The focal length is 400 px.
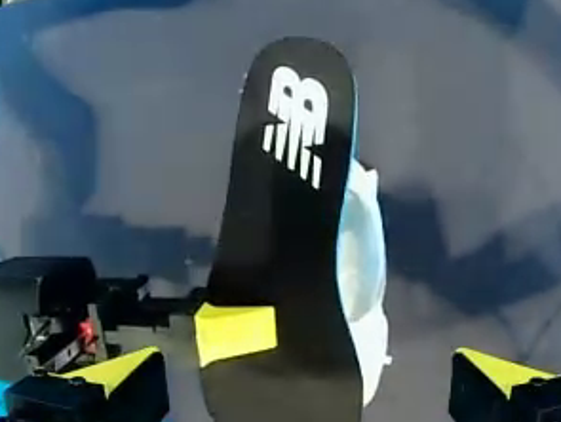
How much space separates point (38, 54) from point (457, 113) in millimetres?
609

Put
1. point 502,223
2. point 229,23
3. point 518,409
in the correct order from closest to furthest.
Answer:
1. point 518,409
2. point 502,223
3. point 229,23

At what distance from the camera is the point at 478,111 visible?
16.85 inches

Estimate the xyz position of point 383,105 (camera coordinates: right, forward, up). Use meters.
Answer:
(0.118, 0.445, 0.123)

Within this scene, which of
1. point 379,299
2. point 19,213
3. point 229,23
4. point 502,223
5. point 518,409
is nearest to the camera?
point 518,409

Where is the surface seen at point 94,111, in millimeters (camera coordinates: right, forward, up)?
(-257, 499, 135)

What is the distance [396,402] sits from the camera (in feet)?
1.471

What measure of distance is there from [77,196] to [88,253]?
3.12 inches

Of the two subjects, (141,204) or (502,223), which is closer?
(502,223)

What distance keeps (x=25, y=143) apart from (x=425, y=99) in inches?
22.24

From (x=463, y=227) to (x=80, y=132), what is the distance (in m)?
0.511

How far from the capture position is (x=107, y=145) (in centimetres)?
49.6

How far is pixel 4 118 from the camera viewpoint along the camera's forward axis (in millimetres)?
526

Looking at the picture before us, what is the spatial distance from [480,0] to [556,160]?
0.749 ft

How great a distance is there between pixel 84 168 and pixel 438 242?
464 mm

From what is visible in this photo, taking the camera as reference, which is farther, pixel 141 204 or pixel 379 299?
pixel 141 204

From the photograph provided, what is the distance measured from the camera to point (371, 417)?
1.487ft

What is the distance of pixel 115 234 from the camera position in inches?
19.57

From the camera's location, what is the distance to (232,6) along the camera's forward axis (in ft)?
1.536

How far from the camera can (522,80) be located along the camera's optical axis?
1.370 feet

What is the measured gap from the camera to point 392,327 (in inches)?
17.64

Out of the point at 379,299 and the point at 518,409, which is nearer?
the point at 518,409

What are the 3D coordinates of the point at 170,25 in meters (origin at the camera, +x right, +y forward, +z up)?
(-0.150, 0.481, 0.244)
